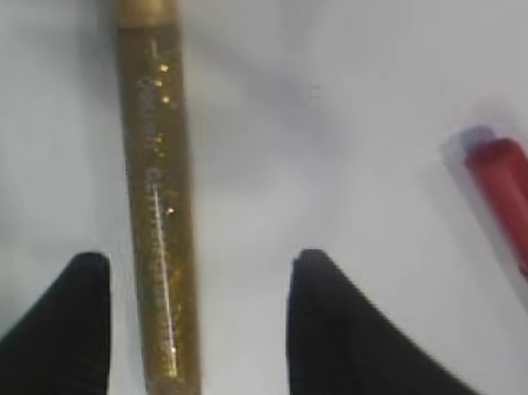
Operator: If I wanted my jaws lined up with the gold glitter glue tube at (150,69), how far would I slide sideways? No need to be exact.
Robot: Left: 10mm.
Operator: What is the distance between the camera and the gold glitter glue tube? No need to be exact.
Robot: 149mm.
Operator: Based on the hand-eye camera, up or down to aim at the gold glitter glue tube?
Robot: Up.
